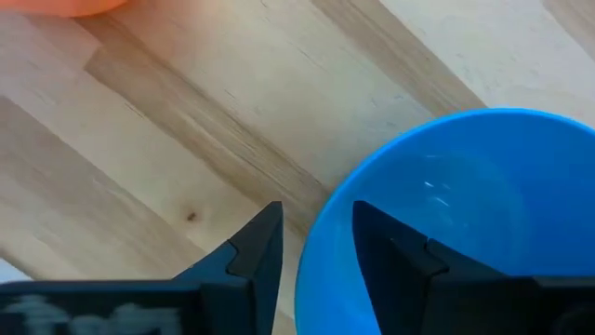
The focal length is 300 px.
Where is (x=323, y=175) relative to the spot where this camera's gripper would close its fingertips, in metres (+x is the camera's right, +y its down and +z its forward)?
(0.002, -0.014, 0.025)

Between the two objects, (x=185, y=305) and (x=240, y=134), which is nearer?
(x=185, y=305)

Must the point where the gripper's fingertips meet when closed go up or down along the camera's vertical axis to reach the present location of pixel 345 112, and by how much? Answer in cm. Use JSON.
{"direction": "up", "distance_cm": 4.2}

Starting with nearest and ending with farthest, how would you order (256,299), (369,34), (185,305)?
(185,305)
(256,299)
(369,34)

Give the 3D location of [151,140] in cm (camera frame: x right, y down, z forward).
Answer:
(-6.3, -1.1, 13.0)

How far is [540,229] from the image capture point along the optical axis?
0.130 meters

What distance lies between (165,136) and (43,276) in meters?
0.088

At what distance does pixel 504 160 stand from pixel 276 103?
9.6 cm

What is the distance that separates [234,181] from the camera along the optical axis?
13.4 centimetres

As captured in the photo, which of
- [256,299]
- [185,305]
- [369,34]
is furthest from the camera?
[369,34]

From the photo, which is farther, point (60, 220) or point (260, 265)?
point (60, 220)

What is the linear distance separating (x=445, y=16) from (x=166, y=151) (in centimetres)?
13.1

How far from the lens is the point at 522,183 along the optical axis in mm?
126

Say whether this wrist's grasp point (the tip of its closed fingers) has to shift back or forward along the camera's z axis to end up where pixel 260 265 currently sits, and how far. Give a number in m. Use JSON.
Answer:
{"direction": "back", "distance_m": 0.046}

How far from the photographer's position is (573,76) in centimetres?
13.0

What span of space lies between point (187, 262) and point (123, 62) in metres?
0.091

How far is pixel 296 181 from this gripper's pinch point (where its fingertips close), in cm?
3.0

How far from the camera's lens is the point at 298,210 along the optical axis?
13.7 centimetres

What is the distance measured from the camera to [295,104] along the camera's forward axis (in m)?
0.129

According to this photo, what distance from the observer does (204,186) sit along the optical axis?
0.134 metres

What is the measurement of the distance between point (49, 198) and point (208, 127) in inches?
3.10

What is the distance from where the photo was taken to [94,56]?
0.409 feet

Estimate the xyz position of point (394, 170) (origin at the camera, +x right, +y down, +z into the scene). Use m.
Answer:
(0.041, 0.002, 0.126)

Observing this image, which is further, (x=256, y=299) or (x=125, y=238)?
(x=125, y=238)

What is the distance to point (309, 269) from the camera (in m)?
0.112

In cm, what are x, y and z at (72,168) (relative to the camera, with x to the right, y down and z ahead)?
(-9.8, 0.1, 13.2)
